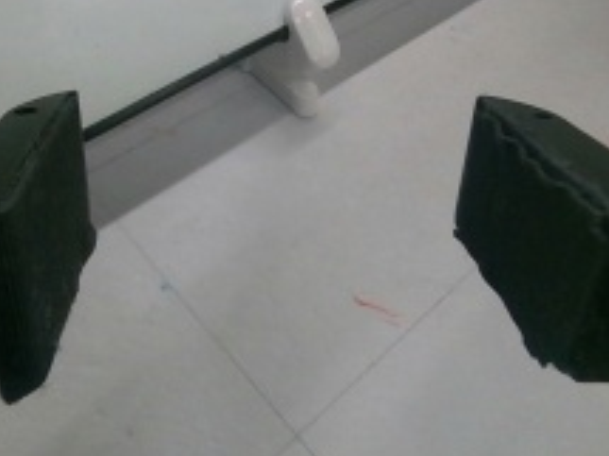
(1) Give the 3D distance separating the peg near x=315, y=29 and pixel x=264, y=168. (in cm) Reply in plain English.
Solution: roughly 4.4 centimetres
(2) How much more remote from the camera is pixel x=128, y=100 than pixel x=32, y=253? (in cm) Reply in plain English.
Solution: It's 6.9 centimetres deeper.
(3) Quick one: pixel x=378, y=409 or pixel x=264, y=168, which is farther out from the camera? Reply in plain English.
Solution: Pixel x=264, y=168 lies farther out.
(4) What distance separates the peg near x=315, y=29 from the camera? (in cm) Reply in plain English.
Solution: Approximately 17.9 centimetres.
(5) Pixel x=109, y=145 — depth? (in cm) Reply in plain English.
Solution: 18.0 centimetres.
(6) Pixel x=324, y=38 and pixel x=573, y=12: which of them is farther from the lens? Reply in plain English.
Solution: Pixel x=573, y=12, it's more distant.
